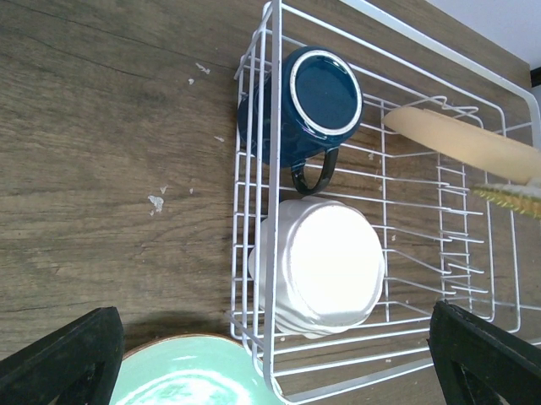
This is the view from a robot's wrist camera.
The along-axis distance from the fingertips to the mint-green plate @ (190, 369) works out to 11.5 cm.
The along-axis distance from the fingertips to the dark blue mug works out to 20.6 cm.
Aligning the TCP with the dark blue mug requires a shift to the right.
Relative to the gripper, the mint-green plate is on the left.
